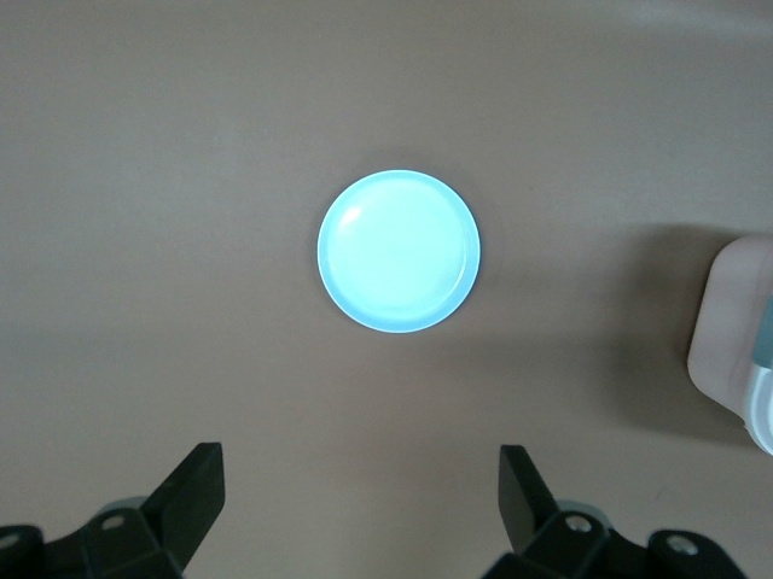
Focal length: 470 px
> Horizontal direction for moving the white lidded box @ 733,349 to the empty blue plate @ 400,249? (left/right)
left
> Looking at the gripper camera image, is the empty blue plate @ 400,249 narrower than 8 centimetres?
no
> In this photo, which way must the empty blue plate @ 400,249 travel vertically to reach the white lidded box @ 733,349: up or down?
down
